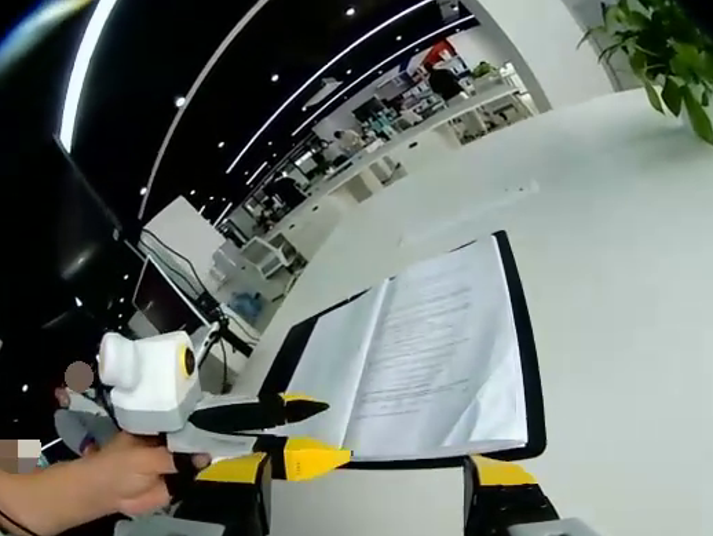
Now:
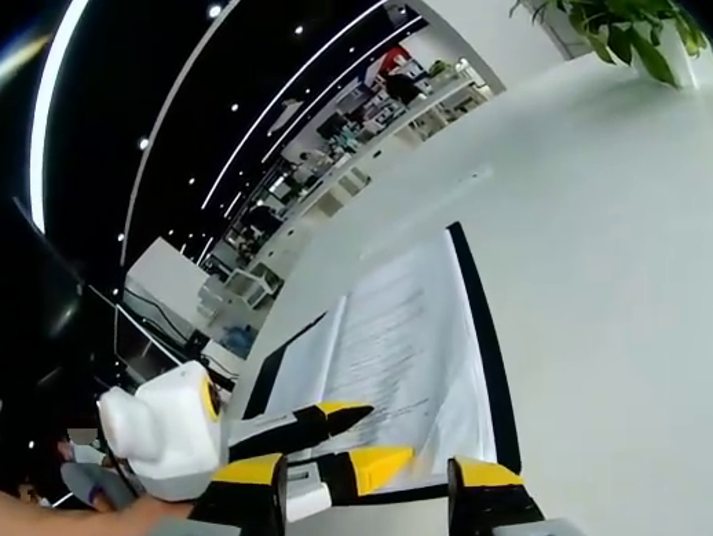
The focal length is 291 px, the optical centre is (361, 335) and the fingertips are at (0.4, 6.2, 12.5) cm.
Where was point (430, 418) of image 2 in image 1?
[468, 396]
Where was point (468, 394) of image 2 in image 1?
[508, 380]
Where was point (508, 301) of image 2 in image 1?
[545, 308]
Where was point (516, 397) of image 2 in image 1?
[547, 389]
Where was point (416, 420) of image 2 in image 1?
[455, 397]
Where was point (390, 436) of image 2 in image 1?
[429, 408]
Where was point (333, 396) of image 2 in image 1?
[375, 368]
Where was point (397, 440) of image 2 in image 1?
[435, 412]
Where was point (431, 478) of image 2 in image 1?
[466, 447]
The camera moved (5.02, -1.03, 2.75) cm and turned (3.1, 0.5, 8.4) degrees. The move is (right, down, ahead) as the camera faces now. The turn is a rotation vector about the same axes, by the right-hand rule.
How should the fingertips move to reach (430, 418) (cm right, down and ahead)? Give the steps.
Match in image 1: (468, 396)
Lens distortion: too large to triangulate
Depth by eye: about 19.7 cm
Right of the camera: about 4.9 cm
Down from the camera: about 5.8 cm
From the fingertips = (right, down, depth) - fingertips = (4.9, 5.8, 19.7) - (0.4, 6.2, 12.5) = (4.5, -0.4, 7.2) cm
Between the fingers? no
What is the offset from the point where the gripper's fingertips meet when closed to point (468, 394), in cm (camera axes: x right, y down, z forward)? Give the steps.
Match in image 1: (508, 380)
Lens distortion: too large to triangulate
Depth by eye: about 18.5 cm
Right of the camera: about 7.2 cm
Down from the camera: about 4.0 cm
From the fingertips = (right, down, depth) - fingertips = (7.2, 4.0, 18.5) - (0.4, 6.2, 12.5) = (6.8, -2.2, 6.0) cm
Between the fingers? no
